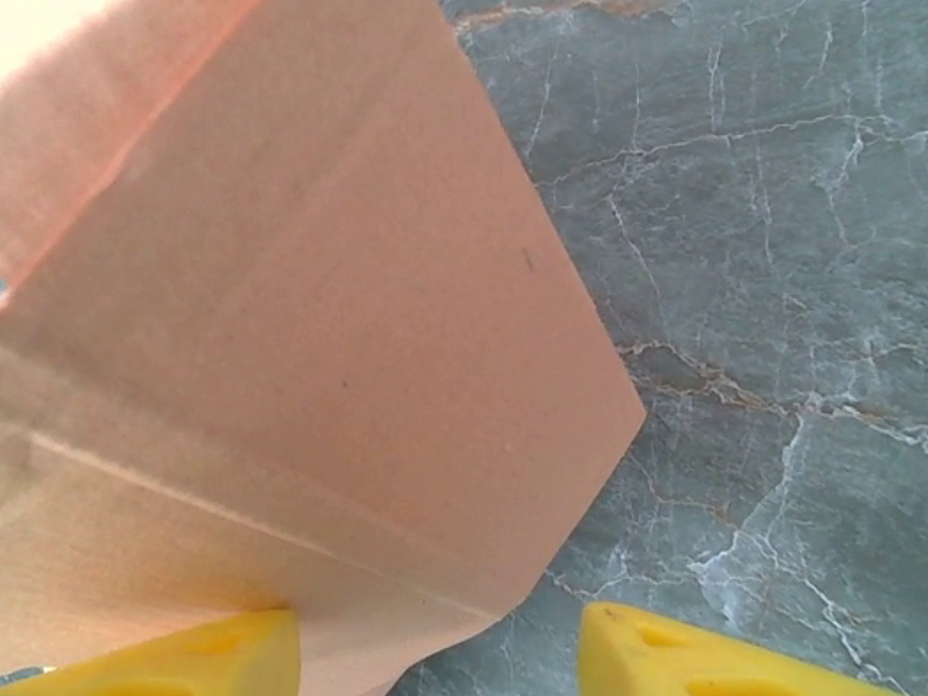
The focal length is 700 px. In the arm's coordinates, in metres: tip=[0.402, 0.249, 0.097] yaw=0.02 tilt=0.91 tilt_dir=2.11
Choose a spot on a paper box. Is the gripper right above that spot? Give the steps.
Paper box: pixel (295, 363)
Going straight down, the gripper lands at: (619, 615)
Offset right in the image ~ 0.009 m (measured parallel to the ground, though from here the point appears left of the landing spot)
Offset up in the image ~ 0.027 m
Image right, in the arm's axes = (cos(yaw), sin(yaw)) = (cos(0.02), sin(0.02)) = (1.000, 0.020)
Image up, in the arm's axes = (-sin(yaw), cos(yaw)) = (-0.020, 1.000)
Move = offset right * image right + offset up * image up = 0.009 * (1.000, 0.020) + 0.027 * (-0.020, 1.000) = (0.008, 0.027) m
Goal = tip + move = (0.402, 0.249) + (0.008, 0.027) = (0.410, 0.276) m
Length of the move = sqrt(0.008**2 + 0.027**2) = 0.028 m
Lined up (within 0.02 m)? 0.028 >= 0.02, so no
